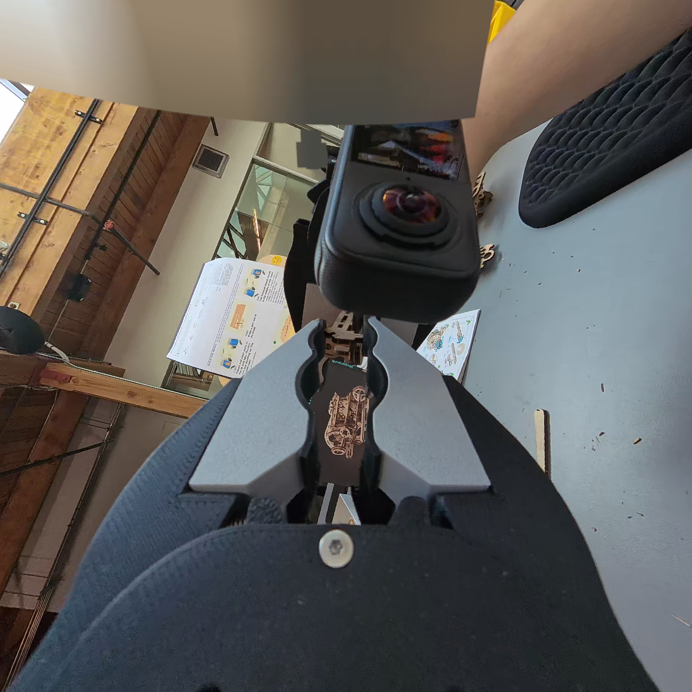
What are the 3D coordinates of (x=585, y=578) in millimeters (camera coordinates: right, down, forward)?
(41, 40, 50)

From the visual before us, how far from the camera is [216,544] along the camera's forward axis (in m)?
0.05

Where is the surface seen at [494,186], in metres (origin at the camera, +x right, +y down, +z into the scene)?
(0.207, -0.222, 0.404)

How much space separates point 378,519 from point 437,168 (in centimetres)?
42.9

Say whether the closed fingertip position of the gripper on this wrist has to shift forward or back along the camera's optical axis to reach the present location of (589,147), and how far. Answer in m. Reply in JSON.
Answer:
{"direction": "forward", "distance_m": 0.089}

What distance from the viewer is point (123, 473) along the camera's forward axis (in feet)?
13.28

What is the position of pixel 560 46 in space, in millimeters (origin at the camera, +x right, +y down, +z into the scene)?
(130, -181, 176)

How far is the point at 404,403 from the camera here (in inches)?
3.32

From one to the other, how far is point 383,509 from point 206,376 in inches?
170.58

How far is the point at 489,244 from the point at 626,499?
1.000 feet

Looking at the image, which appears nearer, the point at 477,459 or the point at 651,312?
the point at 477,459

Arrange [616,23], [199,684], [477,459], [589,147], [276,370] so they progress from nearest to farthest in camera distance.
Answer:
[199,684] → [477,459] → [276,370] → [616,23] → [589,147]

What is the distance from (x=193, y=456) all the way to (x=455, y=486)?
0.201 feet

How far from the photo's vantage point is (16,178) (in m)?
2.64

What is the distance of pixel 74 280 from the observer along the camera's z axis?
3158mm

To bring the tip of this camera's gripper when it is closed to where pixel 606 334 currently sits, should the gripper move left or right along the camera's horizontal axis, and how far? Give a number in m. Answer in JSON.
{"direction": "right", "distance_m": 0.181}

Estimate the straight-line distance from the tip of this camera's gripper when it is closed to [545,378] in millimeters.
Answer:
188

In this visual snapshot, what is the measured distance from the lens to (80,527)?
3833 mm

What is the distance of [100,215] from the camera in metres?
3.21

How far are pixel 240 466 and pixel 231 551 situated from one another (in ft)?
0.07

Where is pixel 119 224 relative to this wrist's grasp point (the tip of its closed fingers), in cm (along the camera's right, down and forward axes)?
(-281.0, -149.3, 344.4)

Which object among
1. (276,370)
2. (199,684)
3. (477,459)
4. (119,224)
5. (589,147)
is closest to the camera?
(199,684)

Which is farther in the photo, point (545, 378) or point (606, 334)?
point (545, 378)

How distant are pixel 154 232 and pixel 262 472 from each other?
16.464 feet

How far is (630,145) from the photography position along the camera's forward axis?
8.08 inches

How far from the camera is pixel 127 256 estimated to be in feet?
12.65

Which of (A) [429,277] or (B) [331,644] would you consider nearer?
(B) [331,644]
